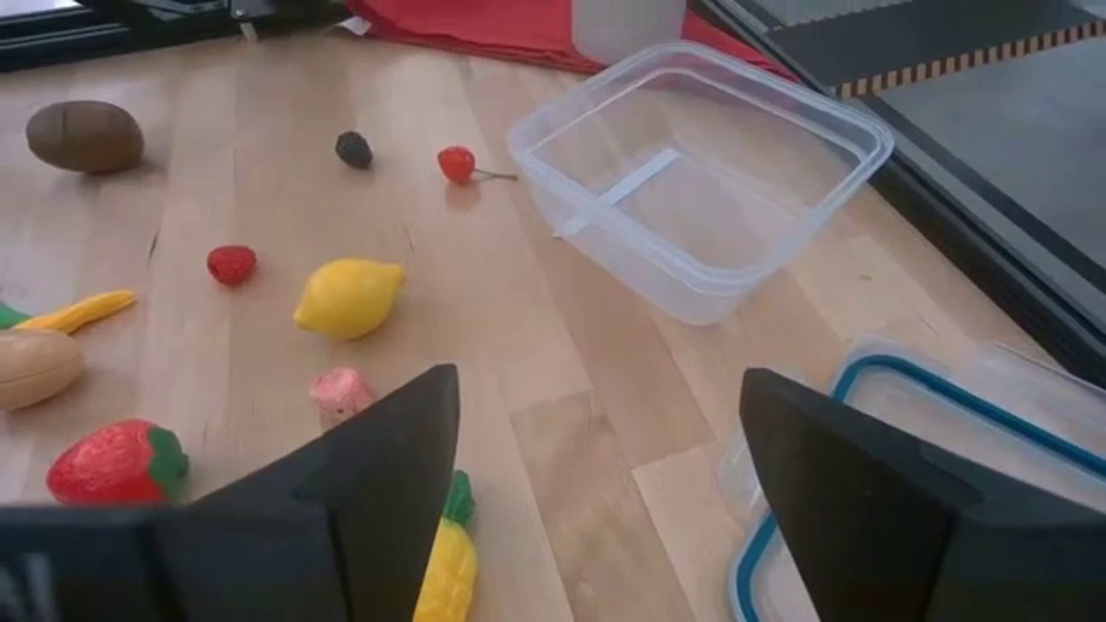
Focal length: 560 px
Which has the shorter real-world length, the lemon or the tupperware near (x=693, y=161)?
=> lemon
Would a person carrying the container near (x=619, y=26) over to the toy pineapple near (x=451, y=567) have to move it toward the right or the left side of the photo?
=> left
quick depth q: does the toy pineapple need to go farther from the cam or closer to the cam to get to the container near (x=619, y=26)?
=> farther
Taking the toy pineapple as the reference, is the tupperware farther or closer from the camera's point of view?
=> farther
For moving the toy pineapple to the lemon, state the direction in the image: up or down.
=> up
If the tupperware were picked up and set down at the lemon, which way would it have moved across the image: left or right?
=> left
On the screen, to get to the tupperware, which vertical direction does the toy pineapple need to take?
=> up
